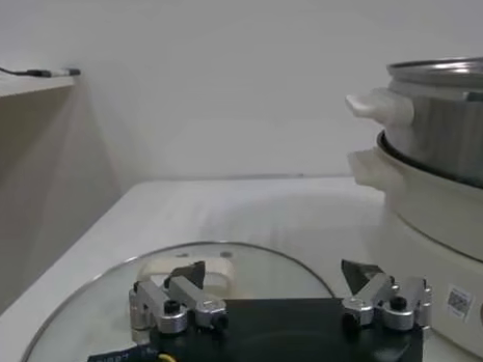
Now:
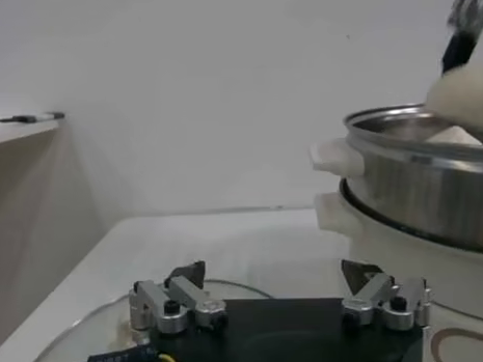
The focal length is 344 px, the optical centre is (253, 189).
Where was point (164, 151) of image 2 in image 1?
[182, 113]
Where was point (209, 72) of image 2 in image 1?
[231, 27]
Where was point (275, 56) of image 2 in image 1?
[302, 11]
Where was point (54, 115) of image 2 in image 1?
[69, 71]
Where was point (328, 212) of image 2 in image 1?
[365, 167]
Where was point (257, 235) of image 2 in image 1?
[276, 201]
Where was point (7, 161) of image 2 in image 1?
[22, 119]
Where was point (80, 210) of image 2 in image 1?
[95, 172]
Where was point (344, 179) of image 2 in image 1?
[382, 134]
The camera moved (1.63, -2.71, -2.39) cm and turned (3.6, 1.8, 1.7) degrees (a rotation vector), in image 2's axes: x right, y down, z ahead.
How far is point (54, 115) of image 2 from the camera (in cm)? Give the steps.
Same point in image 1: (69, 71)
Lens distortion: small
Without the rotation = (69, 71) rotated by (-3.6, -1.8, -1.7) degrees = (55, 98)
Disparity in y = 98 - 115 = -17 px
Pixels from centre = 98 - 189 = -91 px
Depth = (focal length * move down - pixels from centre * move ahead) / disparity = (344 * (-2.71) - (-91) * (-2.39)) / (-17) = (-932.24 - 217.49) / (-17) = -1149.73 / (-17) = 67.6 cm
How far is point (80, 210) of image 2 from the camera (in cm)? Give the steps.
Same point in image 1: (95, 172)
Lens distortion: small
Without the rotation = (95, 172) rotated by (-3.6, -1.8, -1.7) degrees = (82, 198)
Disparity in y = 198 - 210 = -12 px
Pixels from centre = 198 - 189 = 9 px
Depth = (focal length * move down - pixels from centre * move ahead) / disparity = (344 * (-2.71) - 9 * (-2.39)) / (-12) = (-932.24 - (-21.51)) / (-12) = -910.73 / (-12) = 75.9 cm
